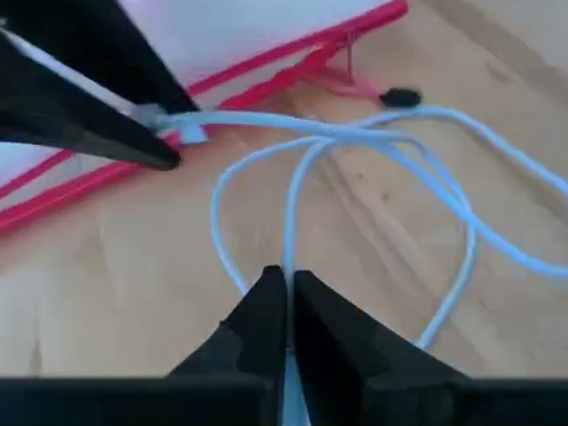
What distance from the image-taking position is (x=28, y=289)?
8.58 inches

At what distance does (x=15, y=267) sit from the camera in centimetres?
22.7

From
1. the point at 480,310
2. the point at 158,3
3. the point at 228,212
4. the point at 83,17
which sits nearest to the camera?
the point at 83,17

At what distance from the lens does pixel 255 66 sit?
0.217m

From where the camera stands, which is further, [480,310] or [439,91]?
[439,91]

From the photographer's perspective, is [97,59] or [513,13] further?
[513,13]

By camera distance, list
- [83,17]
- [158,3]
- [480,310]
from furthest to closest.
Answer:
[158,3] → [480,310] → [83,17]

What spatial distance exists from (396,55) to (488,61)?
4.5 cm

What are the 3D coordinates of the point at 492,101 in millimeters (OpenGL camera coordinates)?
(97, 52, -208)

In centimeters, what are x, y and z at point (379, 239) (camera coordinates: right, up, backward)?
(4.0, -1.2, -18.8)

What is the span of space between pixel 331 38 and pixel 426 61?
0.171ft

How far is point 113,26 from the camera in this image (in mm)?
128

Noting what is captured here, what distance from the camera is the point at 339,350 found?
0.227 feet

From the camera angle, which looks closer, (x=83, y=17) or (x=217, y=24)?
(x=83, y=17)

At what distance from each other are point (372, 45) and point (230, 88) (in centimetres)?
8.3

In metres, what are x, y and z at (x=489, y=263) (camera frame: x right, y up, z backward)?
(0.080, -0.020, -0.173)

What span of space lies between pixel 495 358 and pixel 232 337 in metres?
0.124

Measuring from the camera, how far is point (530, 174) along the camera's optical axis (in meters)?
0.187

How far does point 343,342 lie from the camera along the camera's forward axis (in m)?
0.070

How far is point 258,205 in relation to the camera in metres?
0.210

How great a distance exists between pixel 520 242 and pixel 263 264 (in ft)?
0.341

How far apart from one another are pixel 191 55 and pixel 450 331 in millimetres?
186

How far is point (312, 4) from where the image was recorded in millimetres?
233
